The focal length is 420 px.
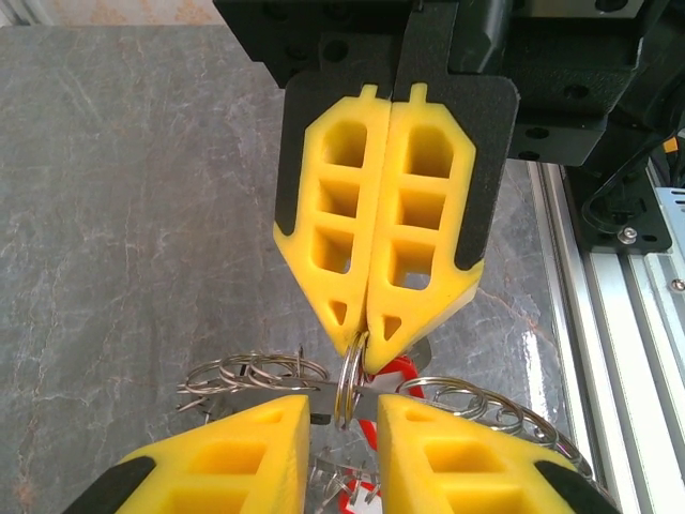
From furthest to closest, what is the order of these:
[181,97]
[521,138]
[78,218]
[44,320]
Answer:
[181,97]
[78,218]
[44,320]
[521,138]

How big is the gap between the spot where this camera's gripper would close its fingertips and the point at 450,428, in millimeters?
28

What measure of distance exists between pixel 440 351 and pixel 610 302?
140mm

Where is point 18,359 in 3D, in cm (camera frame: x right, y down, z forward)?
(-25.2, 8.0, 33.0)

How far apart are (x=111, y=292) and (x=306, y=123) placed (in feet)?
1.057

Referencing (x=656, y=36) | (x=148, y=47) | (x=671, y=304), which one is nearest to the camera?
(x=656, y=36)

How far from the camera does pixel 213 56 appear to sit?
532 millimetres

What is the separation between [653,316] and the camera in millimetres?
313

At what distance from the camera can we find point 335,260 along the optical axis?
0.378 ft

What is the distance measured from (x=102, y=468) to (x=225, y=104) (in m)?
0.375

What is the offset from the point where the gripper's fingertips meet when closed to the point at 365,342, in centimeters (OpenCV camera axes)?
(0.6, -1.4, 0.9)

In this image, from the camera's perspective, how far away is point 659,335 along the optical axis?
0.306 m

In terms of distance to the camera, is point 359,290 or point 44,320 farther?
point 44,320

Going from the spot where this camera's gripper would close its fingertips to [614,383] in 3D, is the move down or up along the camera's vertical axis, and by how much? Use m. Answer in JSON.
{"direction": "down", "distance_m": 0.053}

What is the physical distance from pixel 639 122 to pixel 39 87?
642mm

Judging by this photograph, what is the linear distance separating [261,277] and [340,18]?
271mm

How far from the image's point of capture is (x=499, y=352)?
12.07 inches

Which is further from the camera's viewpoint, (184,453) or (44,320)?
(44,320)

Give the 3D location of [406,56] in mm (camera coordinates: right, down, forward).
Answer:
(15, -44, 91)

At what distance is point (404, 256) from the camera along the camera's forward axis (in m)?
0.103

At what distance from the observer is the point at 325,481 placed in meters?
0.268

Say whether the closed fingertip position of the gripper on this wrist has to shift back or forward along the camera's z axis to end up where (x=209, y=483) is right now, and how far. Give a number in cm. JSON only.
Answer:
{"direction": "back", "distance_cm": 3.5}

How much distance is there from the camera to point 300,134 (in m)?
0.100

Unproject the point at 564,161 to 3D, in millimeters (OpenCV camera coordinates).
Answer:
(74, -32, 136)

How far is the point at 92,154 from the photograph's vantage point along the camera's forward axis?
1.476 ft

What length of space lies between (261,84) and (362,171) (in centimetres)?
44.9

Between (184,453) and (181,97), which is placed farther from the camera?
(181,97)
